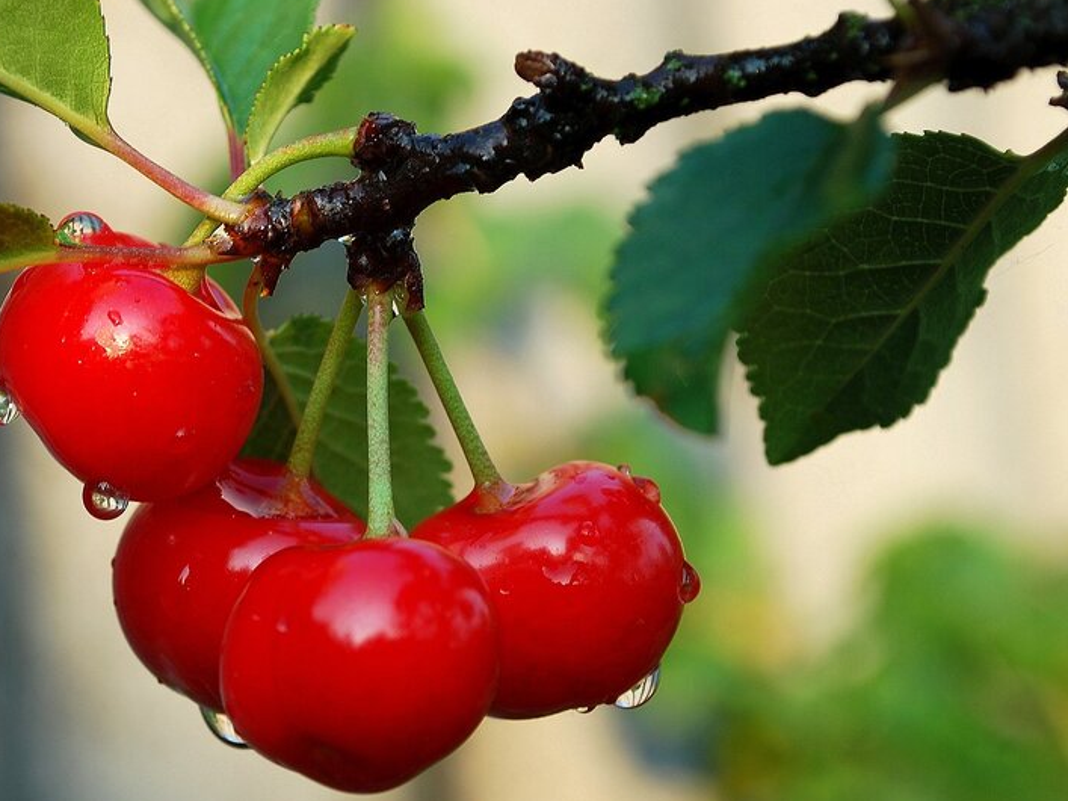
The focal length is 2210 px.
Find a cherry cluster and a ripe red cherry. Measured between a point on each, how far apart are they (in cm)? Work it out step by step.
Cherry cluster: at (307, 559), depth ≈ 16.5 cm
Ripe red cherry: at (126, 375), depth ≈ 16.7 cm
Offset across the image ≈ 1.9 cm
Depth offset = 16.7 − 16.5 = 0.2 cm
Distance = √(offset across the image² + depth offset²) = √(1.9² + 0.2²) = 1.9 cm
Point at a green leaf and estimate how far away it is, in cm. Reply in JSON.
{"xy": [888, 290], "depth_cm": 18.6}
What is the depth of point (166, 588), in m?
0.178
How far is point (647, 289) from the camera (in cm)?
14.7
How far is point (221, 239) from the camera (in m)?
0.176
